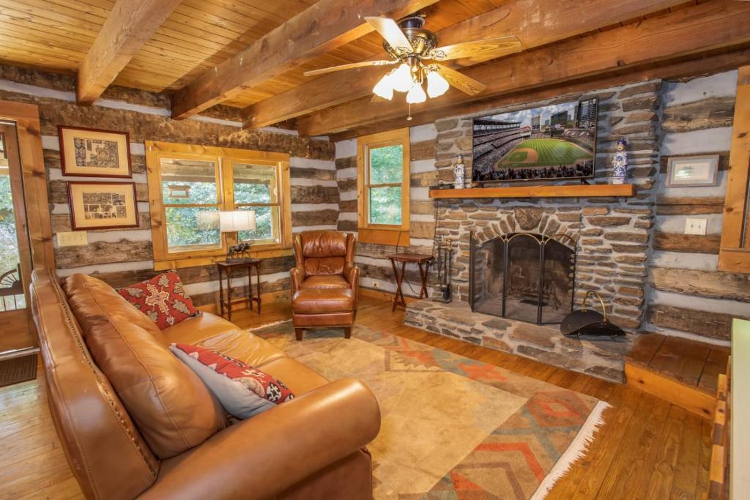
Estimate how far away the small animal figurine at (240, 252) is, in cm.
451.2
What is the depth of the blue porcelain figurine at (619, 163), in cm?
296.7
